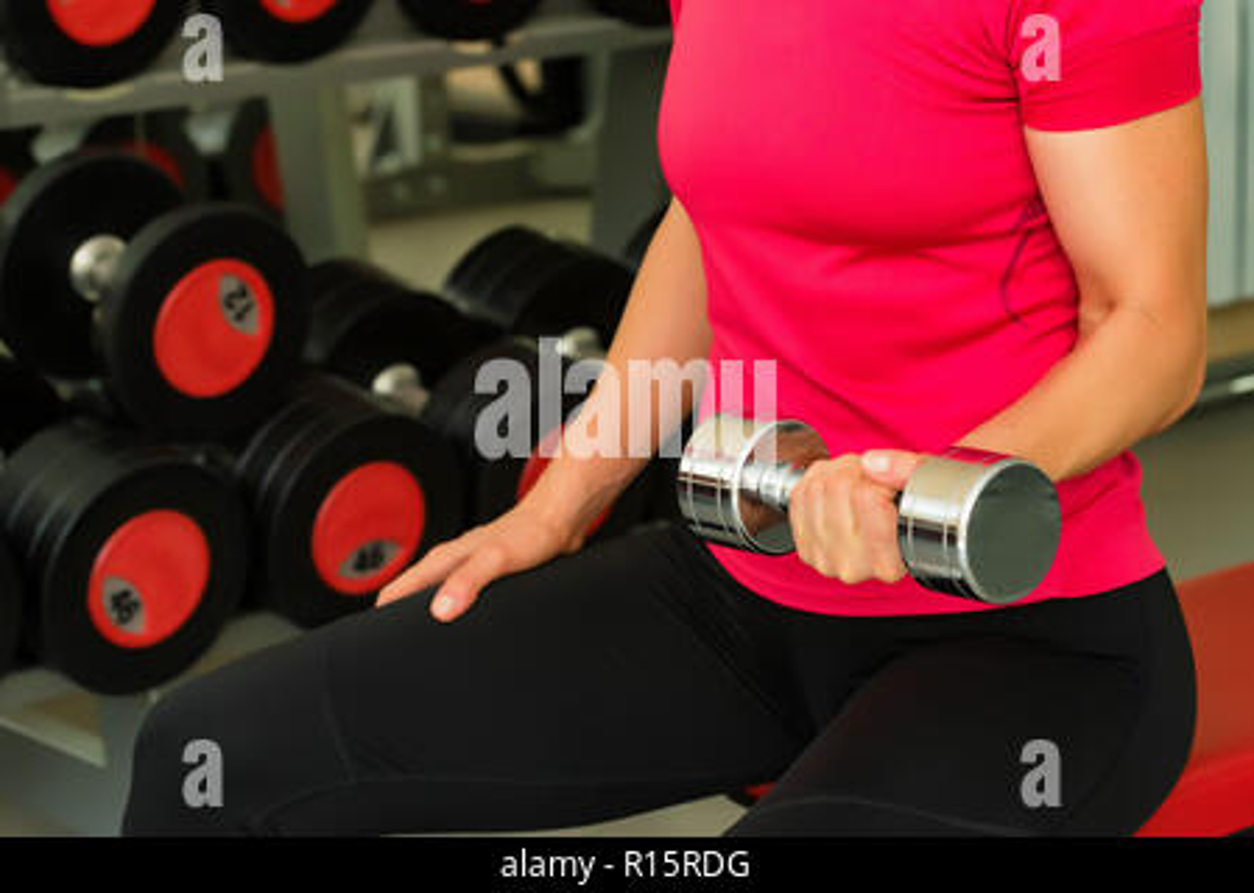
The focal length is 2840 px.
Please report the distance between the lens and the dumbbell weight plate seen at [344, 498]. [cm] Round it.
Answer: 201 cm
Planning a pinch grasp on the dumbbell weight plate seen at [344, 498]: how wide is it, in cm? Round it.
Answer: 17 cm
